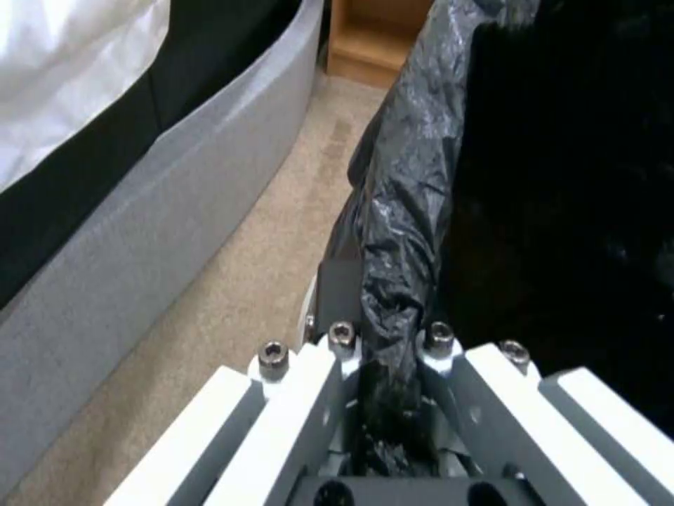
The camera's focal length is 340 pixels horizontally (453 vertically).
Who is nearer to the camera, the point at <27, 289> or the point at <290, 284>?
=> The point at <27, 289>.
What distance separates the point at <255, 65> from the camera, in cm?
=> About 62.2 centimeters.
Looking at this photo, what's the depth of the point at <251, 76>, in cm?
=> About 60.4 centimeters.
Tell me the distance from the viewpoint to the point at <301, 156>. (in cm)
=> About 80.9 centimeters.
